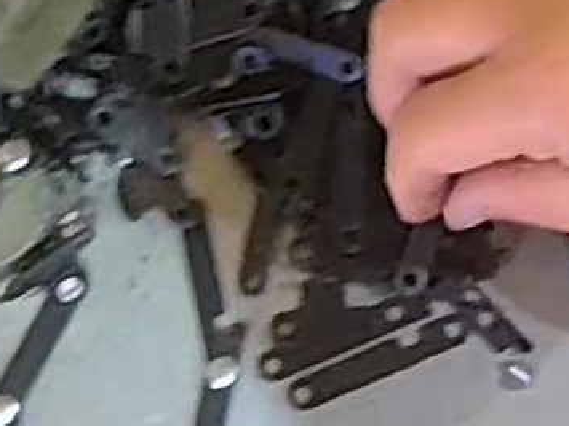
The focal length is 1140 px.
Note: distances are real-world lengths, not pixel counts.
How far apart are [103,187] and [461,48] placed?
4.38 inches

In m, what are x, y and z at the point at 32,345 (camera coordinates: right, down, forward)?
(-0.068, 0.036, 0.311)

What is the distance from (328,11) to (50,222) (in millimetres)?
97

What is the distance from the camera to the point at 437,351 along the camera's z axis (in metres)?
0.312

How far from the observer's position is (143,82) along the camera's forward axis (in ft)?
1.047

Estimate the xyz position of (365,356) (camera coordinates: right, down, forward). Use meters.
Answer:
(0.022, 0.039, 0.312)

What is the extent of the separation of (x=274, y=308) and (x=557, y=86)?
0.111 m

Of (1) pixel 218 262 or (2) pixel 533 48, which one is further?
(1) pixel 218 262

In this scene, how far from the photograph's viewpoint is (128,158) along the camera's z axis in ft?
1.049

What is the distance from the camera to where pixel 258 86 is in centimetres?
32.1

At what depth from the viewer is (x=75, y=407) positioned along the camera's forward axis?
0.308 m

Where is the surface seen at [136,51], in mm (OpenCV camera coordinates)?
(-41, -45, 318)

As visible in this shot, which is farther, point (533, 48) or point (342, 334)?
point (342, 334)

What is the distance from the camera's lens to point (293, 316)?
313 mm

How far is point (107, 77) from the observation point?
1.042ft

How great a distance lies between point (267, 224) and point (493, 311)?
0.218 feet

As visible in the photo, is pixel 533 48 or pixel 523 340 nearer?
pixel 533 48

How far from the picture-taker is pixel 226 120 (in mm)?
316

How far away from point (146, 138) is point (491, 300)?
106 millimetres

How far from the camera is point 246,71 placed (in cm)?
32.2
